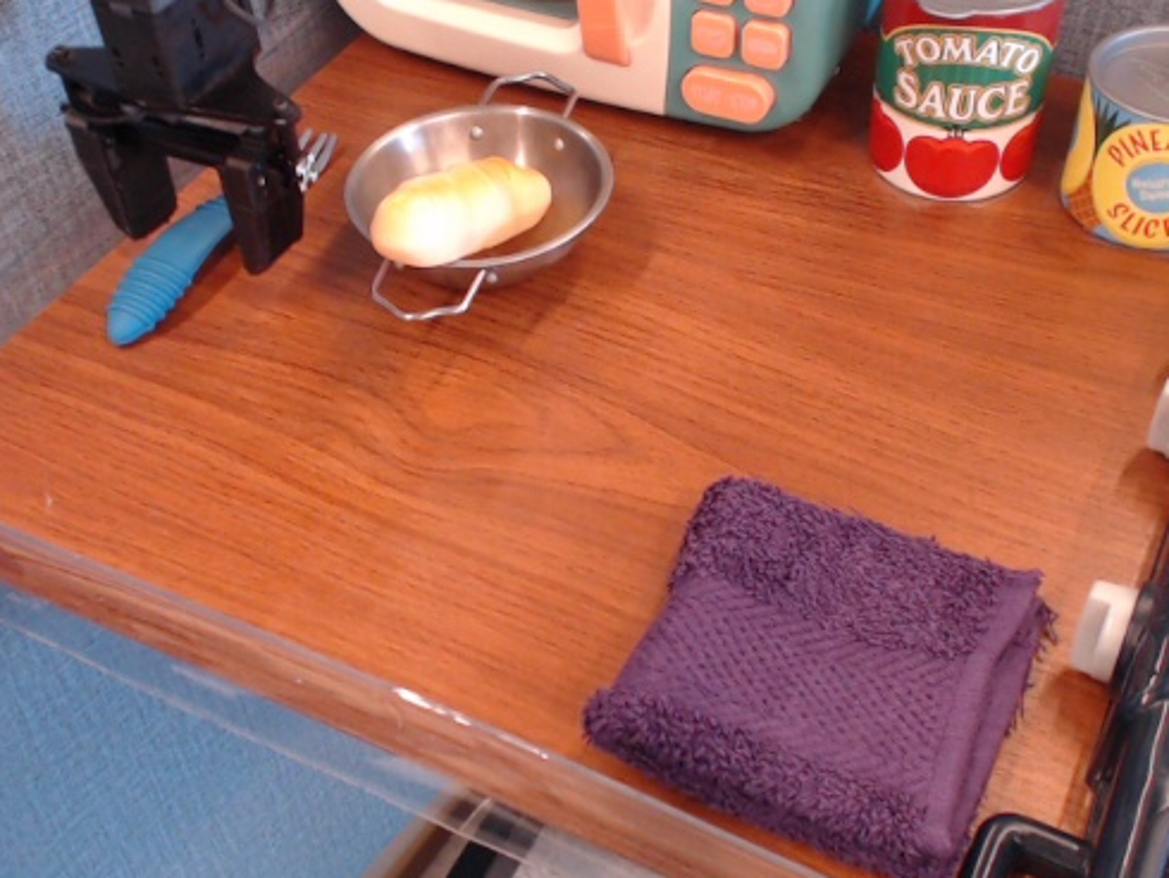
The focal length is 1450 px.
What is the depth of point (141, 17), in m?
0.464
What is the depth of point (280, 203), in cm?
52.1
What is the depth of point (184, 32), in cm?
47.6
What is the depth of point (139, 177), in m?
0.535
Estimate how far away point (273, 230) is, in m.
0.522
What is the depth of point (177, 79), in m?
0.479
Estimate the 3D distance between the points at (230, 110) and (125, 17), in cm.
4.3
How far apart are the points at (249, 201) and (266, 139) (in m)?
0.022
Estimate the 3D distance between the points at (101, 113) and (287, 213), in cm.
7.2
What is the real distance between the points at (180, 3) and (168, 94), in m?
0.030
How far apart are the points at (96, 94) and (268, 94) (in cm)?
7.1
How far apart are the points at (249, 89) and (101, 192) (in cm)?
8.0
